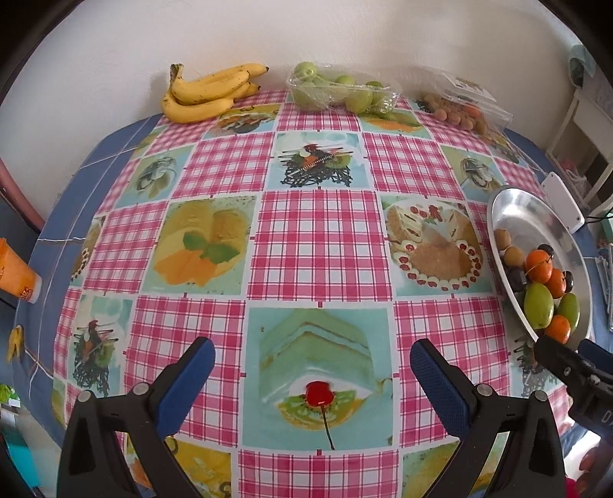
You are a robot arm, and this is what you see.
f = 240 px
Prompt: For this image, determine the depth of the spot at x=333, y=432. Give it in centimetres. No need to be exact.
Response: About 15 cm

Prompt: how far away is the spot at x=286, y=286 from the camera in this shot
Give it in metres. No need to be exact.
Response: About 0.20 m

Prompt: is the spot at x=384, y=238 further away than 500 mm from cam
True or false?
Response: False

